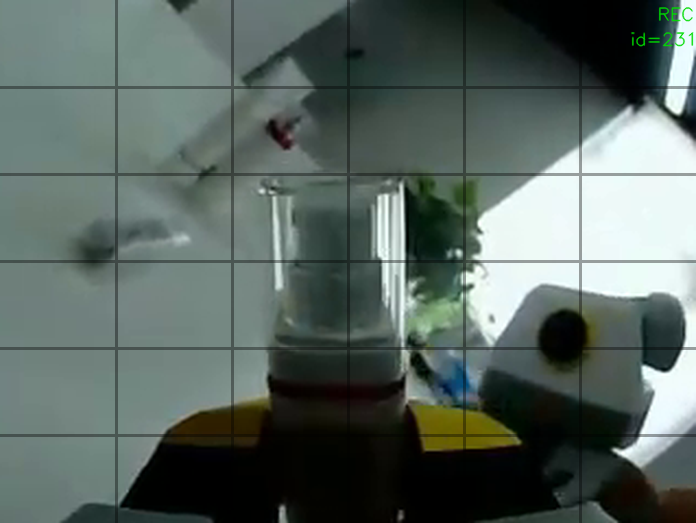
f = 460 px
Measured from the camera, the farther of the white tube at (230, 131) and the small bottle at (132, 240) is the white tube.
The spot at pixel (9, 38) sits 29.5 centimeters from the camera.
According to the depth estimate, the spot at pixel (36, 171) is 27.3 centimeters from the camera.
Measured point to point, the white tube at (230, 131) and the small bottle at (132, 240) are 18.9 centimeters apart.
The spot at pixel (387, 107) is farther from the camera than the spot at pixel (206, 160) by 273.1 centimeters.
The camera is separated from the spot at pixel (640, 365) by 16.0 centimeters.
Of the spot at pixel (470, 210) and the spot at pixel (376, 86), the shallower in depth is the spot at pixel (470, 210).
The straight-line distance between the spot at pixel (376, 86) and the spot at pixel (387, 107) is 24.6 centimeters.
